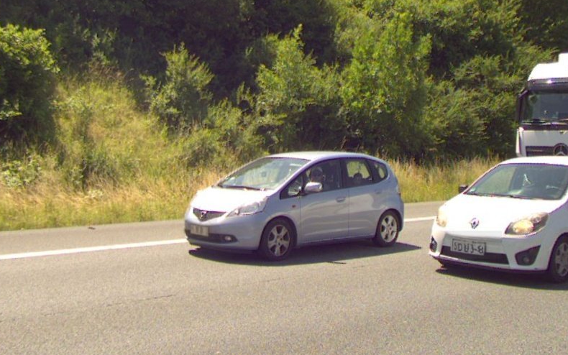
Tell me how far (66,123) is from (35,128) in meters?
1.21

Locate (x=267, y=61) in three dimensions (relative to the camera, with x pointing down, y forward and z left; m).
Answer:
(-4.47, 28.54, 0.73)

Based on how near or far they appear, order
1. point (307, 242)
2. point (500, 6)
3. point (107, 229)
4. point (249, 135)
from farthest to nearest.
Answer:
point (500, 6), point (249, 135), point (107, 229), point (307, 242)

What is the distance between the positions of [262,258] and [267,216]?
59cm

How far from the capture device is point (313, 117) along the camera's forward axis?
1093 inches

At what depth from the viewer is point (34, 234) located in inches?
470

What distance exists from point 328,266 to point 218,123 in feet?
44.2

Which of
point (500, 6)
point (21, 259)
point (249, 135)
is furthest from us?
point (500, 6)

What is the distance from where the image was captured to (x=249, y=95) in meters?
23.6

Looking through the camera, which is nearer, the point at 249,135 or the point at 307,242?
the point at 307,242

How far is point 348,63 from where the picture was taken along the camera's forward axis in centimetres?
3081

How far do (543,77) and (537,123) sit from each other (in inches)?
43.6

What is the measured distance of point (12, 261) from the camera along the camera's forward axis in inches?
360

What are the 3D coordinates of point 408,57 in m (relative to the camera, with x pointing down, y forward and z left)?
(-4.43, 27.95, -4.73)

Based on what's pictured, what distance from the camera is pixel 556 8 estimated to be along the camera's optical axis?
1685 inches

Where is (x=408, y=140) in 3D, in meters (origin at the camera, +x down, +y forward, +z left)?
(-1.36, 27.68, -4.63)

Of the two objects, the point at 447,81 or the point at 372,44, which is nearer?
the point at 372,44

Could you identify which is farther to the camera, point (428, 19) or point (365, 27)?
point (428, 19)

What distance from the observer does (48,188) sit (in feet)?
46.6

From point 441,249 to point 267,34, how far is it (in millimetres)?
20307

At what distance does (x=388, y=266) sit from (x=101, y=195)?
917 cm

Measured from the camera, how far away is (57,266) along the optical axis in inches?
349

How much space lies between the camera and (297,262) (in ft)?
32.1
